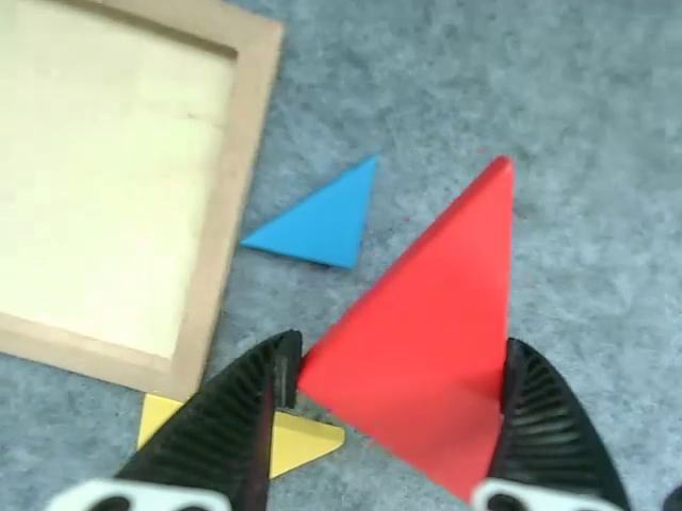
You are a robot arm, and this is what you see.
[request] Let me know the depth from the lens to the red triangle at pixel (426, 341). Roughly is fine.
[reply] 11 cm
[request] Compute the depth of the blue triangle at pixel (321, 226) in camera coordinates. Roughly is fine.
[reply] 14 cm
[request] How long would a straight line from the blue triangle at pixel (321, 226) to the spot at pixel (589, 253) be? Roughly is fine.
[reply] 8 cm
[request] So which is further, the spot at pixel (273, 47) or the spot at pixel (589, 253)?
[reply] the spot at pixel (589, 253)
